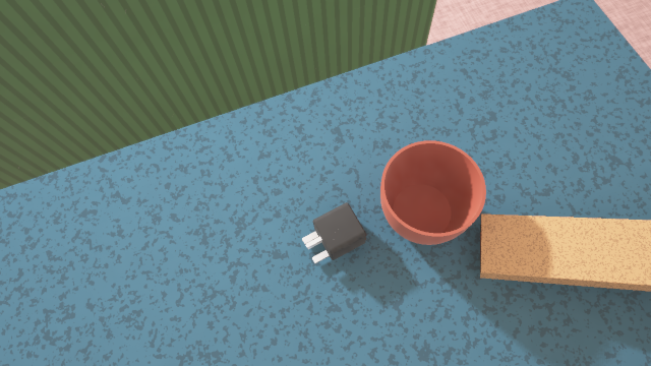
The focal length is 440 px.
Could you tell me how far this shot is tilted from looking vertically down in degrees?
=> 23°
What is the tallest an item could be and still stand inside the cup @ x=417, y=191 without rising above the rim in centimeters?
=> 6.6 cm
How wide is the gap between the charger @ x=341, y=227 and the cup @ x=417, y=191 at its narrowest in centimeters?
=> 2.3 cm
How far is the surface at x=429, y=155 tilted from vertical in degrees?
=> 5°
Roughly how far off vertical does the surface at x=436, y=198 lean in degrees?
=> 90°
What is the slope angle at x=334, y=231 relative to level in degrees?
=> 0°
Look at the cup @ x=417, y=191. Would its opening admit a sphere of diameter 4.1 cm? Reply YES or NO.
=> YES
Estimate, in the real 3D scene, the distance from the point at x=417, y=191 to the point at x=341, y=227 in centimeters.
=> 9.5 cm
